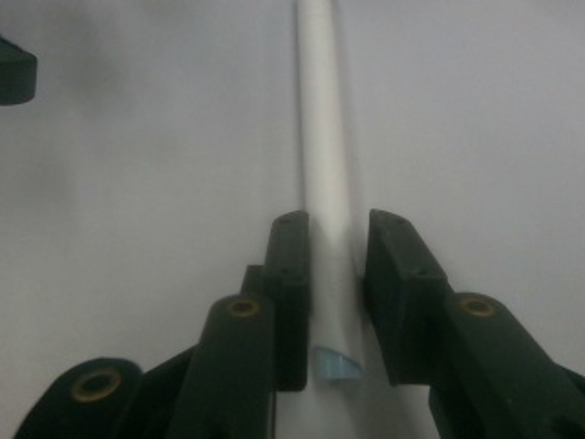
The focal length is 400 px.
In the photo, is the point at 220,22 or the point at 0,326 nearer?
the point at 0,326

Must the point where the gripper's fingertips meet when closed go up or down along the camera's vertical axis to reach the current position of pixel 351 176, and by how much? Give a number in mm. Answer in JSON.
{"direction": "up", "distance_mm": 22}

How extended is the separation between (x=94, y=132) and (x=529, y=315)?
145 mm

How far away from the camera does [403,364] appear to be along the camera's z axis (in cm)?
7.2

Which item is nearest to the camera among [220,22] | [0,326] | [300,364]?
[300,364]

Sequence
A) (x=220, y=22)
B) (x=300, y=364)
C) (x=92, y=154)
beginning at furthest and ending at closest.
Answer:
(x=220, y=22), (x=92, y=154), (x=300, y=364)

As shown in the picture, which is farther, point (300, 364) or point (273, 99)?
point (273, 99)

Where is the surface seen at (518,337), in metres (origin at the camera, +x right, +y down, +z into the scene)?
(0.034, 0.018, 0.059)

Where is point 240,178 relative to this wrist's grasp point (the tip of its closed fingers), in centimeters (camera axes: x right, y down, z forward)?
(-2.8, -2.2, 1.4)

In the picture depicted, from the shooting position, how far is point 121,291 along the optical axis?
0.367 ft

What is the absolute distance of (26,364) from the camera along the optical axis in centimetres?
10.5

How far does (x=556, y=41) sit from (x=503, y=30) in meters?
0.020

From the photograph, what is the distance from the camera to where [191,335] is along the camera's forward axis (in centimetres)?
10.6

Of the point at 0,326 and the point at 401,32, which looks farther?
the point at 401,32

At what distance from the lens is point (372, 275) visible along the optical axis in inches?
3.41

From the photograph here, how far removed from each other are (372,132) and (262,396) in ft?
0.332

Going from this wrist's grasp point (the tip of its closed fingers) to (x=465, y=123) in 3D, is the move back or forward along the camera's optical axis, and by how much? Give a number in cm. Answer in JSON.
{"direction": "forward", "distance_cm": 2.0}

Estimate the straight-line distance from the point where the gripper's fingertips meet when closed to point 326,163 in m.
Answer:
0.028

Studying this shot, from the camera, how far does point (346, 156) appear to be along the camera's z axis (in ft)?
0.417

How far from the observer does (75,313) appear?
0.110 meters

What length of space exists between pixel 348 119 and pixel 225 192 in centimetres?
4.8

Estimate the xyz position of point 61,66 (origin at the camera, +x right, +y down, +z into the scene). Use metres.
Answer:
(-0.085, -0.056, 0.148)

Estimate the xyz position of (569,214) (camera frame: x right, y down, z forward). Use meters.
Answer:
(0.084, -0.001, 0.117)

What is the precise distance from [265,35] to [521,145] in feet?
0.327

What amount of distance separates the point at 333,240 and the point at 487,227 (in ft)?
0.172

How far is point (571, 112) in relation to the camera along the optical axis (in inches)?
5.20

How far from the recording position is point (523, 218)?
117 millimetres
